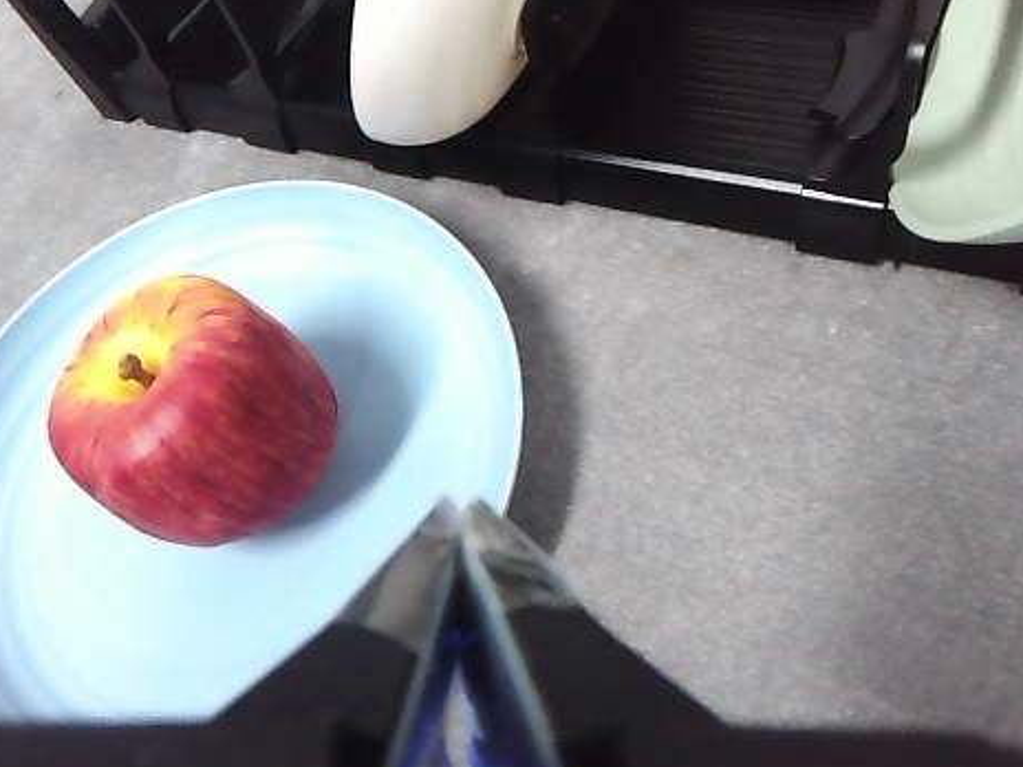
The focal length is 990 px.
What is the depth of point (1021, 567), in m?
0.237
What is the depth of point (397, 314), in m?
0.323
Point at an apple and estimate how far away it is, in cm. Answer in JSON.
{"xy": [190, 419], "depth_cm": 24.8}
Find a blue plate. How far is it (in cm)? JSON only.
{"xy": [42, 611], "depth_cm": 30.4}
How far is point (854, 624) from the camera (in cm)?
24.1
